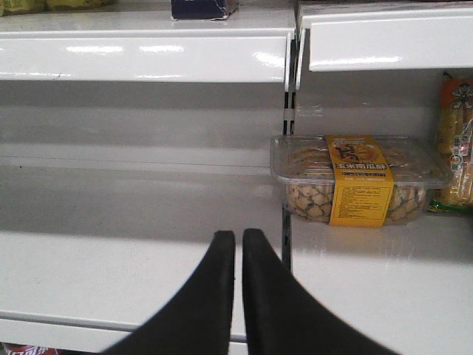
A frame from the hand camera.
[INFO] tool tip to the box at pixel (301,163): 16.3 inches
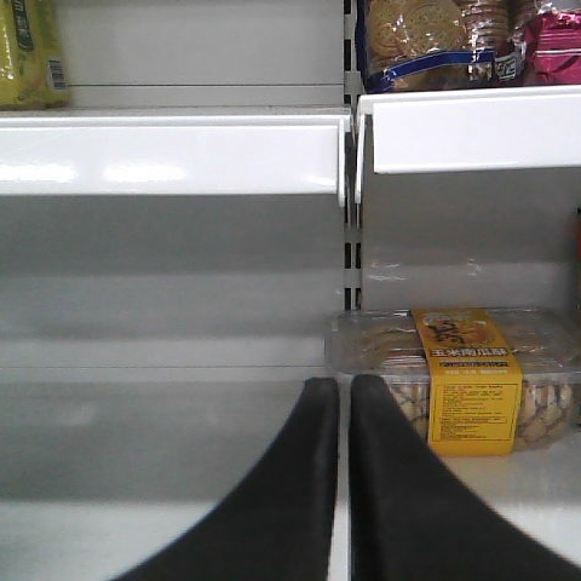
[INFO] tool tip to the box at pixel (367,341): 16.8 inches
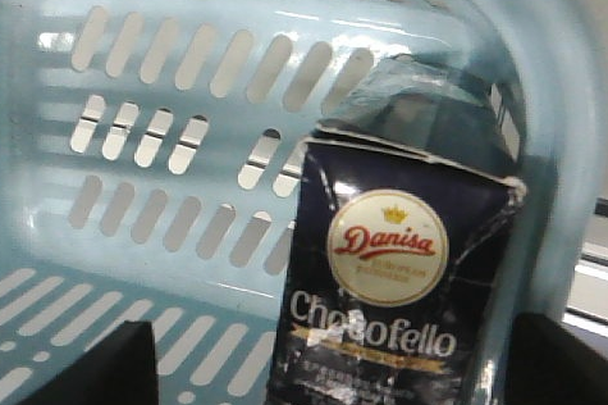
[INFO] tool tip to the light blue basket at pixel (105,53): 9.2 inches
